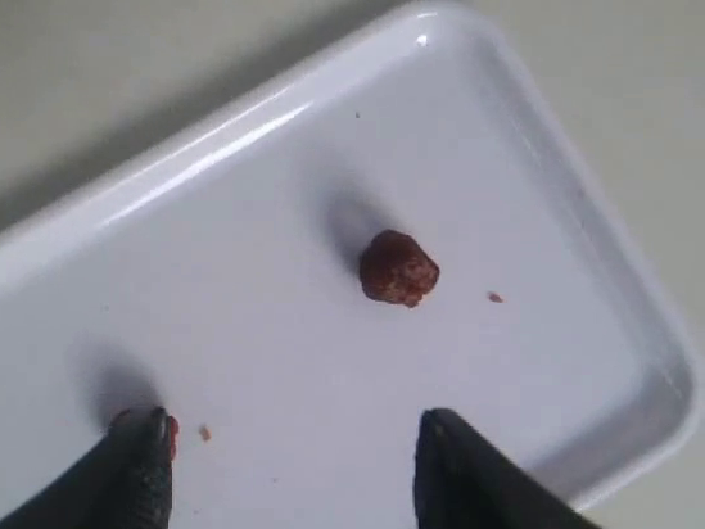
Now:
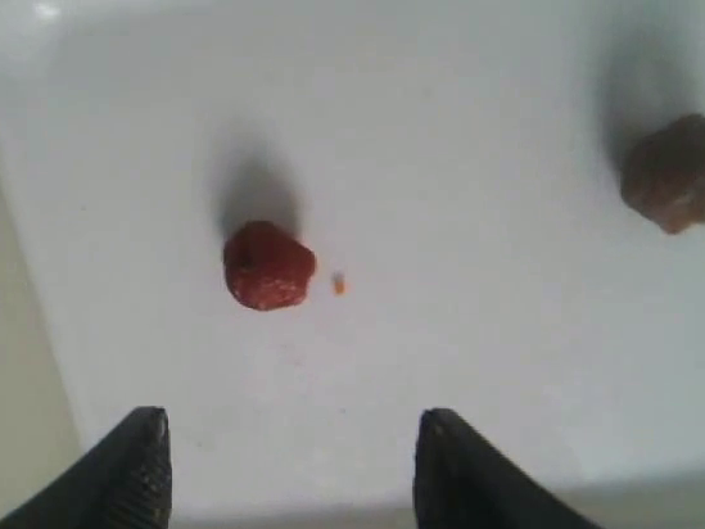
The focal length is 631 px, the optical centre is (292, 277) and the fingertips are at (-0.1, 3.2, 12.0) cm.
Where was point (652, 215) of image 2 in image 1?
[387, 299]
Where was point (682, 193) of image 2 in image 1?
[391, 280]
